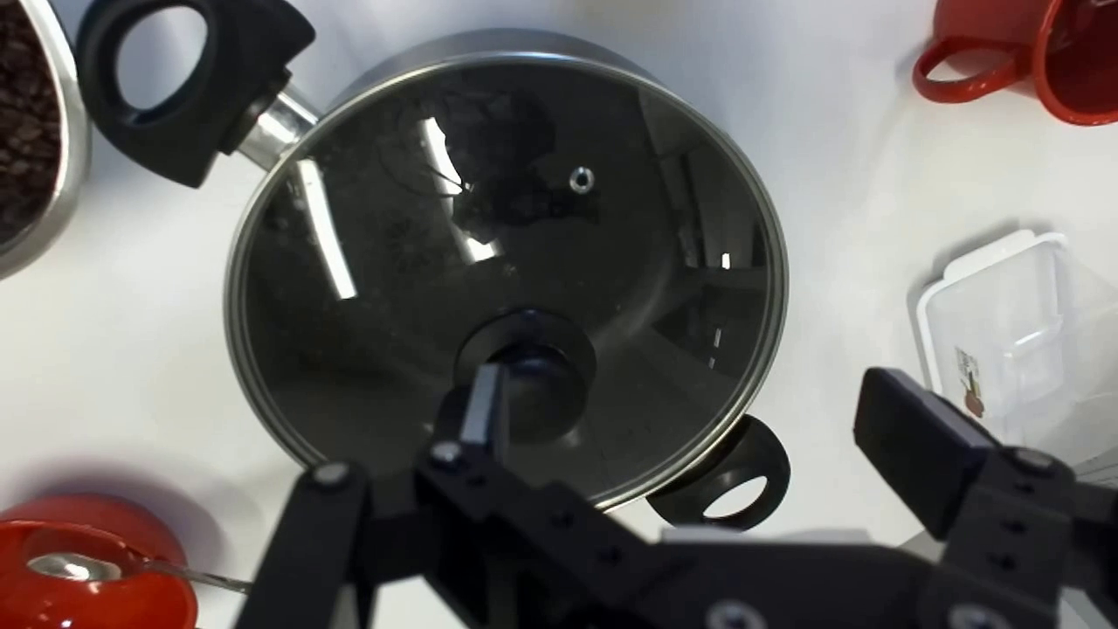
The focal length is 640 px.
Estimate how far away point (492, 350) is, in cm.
24.9
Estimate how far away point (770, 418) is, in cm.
47.5
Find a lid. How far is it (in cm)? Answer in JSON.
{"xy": [518, 190], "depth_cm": 24.5}
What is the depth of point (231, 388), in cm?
40.0
